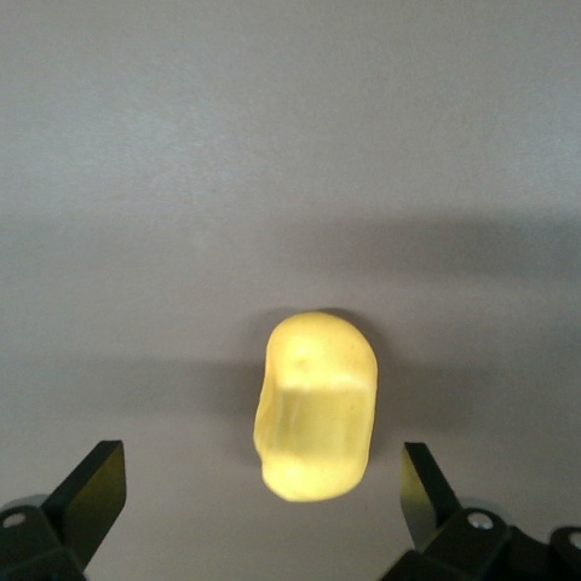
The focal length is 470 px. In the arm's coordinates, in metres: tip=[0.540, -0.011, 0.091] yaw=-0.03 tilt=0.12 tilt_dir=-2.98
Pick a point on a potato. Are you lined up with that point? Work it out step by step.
Potato: at (316, 406)
Spot straight below the gripper: (285, 415)
Gap right in the picture ≈ 0.015 m
Gap up in the picture ≈ 0.005 m
Picture right, in the arm's axes = (cos(yaw), sin(yaw)) = (cos(-0.03), sin(-0.03)) = (1.000, -0.030)
Picture up, in the arm's axes = (-sin(yaw), cos(yaw)) = (0.030, 1.000)
Move = gap right · picture right + gap up · picture up = 0.015 · (1.000, -0.030) + 0.005 · (0.030, 1.000) = (0.015, 0.005) m
Goal = tip + move = (0.540, -0.011) + (0.015, 0.005) = (0.555, -0.006) m
Length of the move = √(0.015² + 0.005²) = 0.016 m
Lined up (within 0.02 m)? 0.016 < 0.02, so yes
